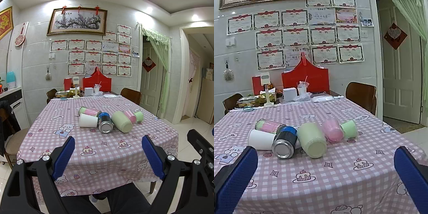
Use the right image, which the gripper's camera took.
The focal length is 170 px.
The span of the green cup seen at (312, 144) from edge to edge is 7.0 cm.
